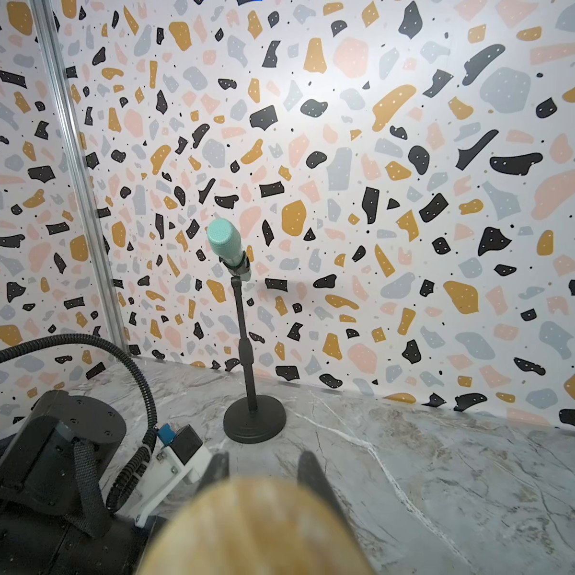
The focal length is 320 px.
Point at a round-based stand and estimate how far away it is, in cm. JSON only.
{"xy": [247, 426], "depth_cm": 56.1}
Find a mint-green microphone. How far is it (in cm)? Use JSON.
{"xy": [224, 238], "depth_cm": 43.3}
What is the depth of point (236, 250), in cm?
47.6
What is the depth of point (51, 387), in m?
0.815
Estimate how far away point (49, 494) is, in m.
0.235
